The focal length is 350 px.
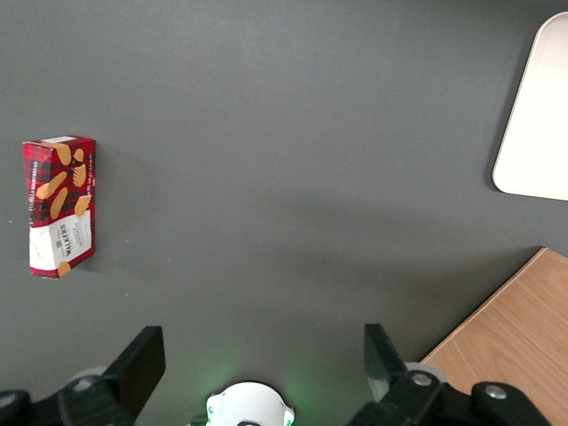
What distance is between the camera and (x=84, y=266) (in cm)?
64.5

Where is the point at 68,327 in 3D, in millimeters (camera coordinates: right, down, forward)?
(-440, 223, 690)

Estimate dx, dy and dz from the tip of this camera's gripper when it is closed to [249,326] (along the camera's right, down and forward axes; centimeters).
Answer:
(-6.0, 16.1, 51.3)

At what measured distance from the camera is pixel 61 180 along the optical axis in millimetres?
514

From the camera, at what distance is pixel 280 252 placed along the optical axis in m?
0.623

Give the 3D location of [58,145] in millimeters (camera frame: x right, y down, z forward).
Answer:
(-328, -103, 491)

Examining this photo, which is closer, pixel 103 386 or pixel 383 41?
pixel 103 386

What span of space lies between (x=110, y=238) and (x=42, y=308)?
0.729ft

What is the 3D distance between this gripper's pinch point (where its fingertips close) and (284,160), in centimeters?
43.2

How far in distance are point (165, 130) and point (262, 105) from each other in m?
0.164

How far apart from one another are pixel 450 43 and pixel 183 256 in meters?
0.557

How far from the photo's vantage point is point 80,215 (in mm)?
579

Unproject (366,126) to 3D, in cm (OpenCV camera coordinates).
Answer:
(12.8, -14.5, 54.8)

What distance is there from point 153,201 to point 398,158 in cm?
42.3

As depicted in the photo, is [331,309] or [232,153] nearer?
[232,153]

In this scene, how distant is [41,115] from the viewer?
55.7 centimetres

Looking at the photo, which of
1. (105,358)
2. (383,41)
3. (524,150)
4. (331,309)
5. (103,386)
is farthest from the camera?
(105,358)

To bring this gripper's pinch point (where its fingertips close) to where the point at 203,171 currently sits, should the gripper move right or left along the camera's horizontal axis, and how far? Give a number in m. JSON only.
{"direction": "left", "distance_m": 0.127}

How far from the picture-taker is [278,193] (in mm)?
588

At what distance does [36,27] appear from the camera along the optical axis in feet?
1.689

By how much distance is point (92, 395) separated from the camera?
98 mm

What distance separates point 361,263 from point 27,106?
24.35 inches

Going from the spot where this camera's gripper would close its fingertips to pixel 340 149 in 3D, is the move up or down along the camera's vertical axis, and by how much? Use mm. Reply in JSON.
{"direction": "up", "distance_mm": 163}

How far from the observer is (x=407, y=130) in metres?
0.548

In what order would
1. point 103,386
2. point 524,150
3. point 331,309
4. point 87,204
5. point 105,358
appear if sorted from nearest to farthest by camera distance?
1. point 103,386
2. point 524,150
3. point 87,204
4. point 331,309
5. point 105,358

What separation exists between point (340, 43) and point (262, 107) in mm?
150
